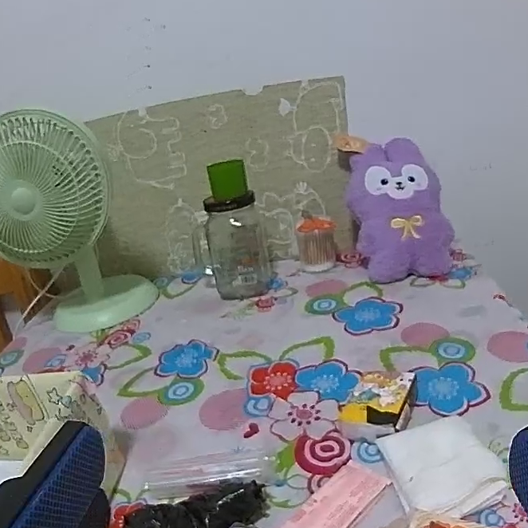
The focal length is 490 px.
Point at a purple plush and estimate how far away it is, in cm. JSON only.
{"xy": [398, 211], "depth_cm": 66.1}
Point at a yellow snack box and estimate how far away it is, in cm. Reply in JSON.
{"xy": [378, 399], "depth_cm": 39.9}
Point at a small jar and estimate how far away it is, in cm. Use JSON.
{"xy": [316, 243], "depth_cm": 72.2}
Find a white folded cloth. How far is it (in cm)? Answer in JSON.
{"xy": [442, 463], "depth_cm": 31.6}
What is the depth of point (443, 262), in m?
0.661
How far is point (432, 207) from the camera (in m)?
0.673
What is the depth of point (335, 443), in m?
0.390
